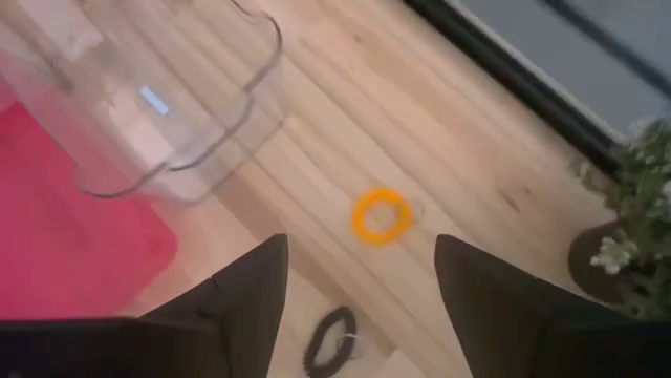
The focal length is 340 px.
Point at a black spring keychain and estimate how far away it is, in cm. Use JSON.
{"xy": [346, 316], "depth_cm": 29.7}
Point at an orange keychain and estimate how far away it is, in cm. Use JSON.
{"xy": [383, 195], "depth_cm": 31.8}
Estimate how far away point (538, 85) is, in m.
0.33
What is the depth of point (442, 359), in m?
0.29
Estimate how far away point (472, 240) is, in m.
0.31
